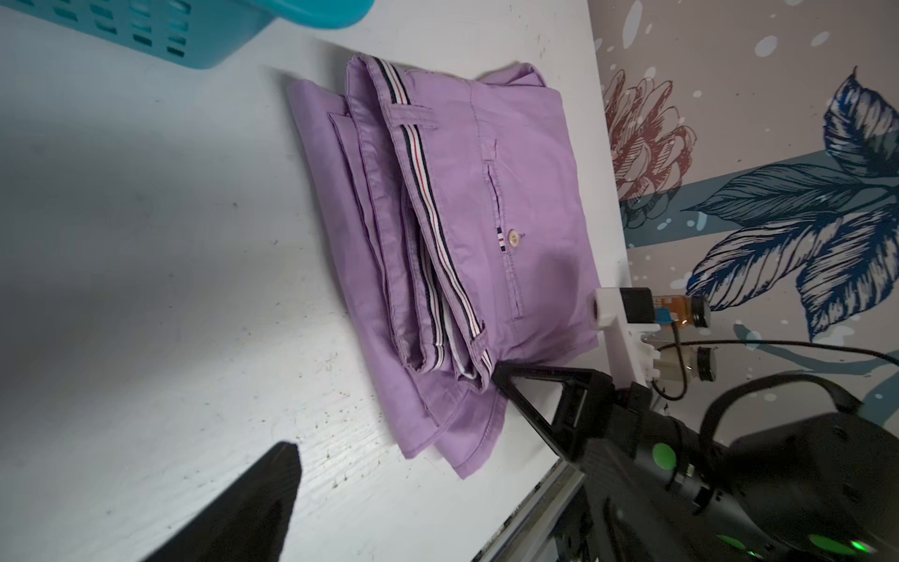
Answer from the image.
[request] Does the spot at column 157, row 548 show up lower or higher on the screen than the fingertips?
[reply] The spot at column 157, row 548 is lower in the picture.
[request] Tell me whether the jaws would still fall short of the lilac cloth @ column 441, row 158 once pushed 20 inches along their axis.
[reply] Nope.
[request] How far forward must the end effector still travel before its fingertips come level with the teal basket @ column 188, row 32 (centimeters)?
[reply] Roughly 9.2 centimeters ahead of the tips.
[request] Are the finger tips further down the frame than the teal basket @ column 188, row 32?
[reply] Yep.
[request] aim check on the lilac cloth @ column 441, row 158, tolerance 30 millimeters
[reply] Nope.
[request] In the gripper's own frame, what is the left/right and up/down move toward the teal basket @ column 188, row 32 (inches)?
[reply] To line the gripper up with the teal basket @ column 188, row 32 in its own frame, it should move 4.1 inches left and 4.4 inches up.
